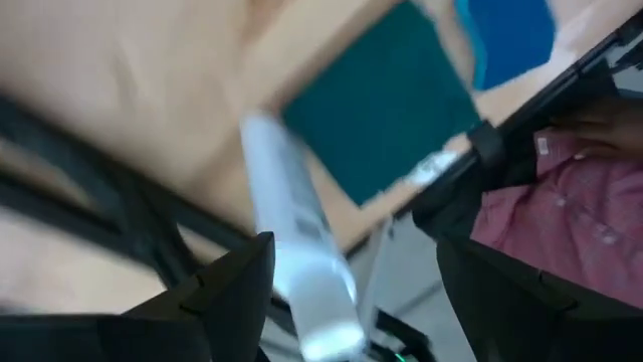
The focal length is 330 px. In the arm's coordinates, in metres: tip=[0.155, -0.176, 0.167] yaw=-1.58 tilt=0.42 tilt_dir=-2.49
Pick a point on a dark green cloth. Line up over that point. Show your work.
Dark green cloth: at (376, 115)
Spot straight below the gripper: (276, 68)
Error right in the picture ≈ 0.076 m
Error up in the picture ≈ -0.040 m
Picture right, in the arm's axes = (cos(yaw), sin(yaw)) = (cos(-1.58), sin(-1.58)) = (-0.009, -1.000)
Picture up, in the arm's axes = (-sin(yaw), cos(yaw)) = (1.000, -0.009)
Move = error right × picture right + error up × picture up = 0.076 × (-0.009, -1.000) + (-0.040) × (1.000, -0.009) = (-0.041, -0.076) m
Target = tip + move = (0.155, -0.176) + (-0.041, -0.076) = (0.114, -0.252) m
Distance to move = √((-0.041)² + (-0.076)²) = 0.086 m
Lined up before moving (within 0.02 m)? 0.086 ≥ 0.02, so no
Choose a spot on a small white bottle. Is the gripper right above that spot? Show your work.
Small white bottle: at (313, 282)
Spot straight below the gripper: (276, 68)
Error right in the picture ≈ -0.011 m (as if seen from straight overhead; perspective puts the point's pixel right of the landing spot)
Error up in the picture ≈ -0.048 m
Picture right, in the arm's axes = (cos(yaw), sin(yaw)) = (cos(-1.58), sin(-1.58)) = (-0.009, -1.000)
Picture up, in the arm's axes = (-sin(yaw), cos(yaw)) = (1.000, -0.009)
Move = error right × picture right + error up × picture up = -0.011 × (-0.009, -1.000) + (-0.048) × (1.000, -0.009) = (-0.048, 0.011) m
Target = tip + move = (0.155, -0.176) + (-0.048, 0.011) = (0.107, -0.165) m
Distance to move = √((-0.048)² + 0.011²) = 0.049 m
Lined up (within 0.02 m)? 0.049 ≥ 0.02, so no
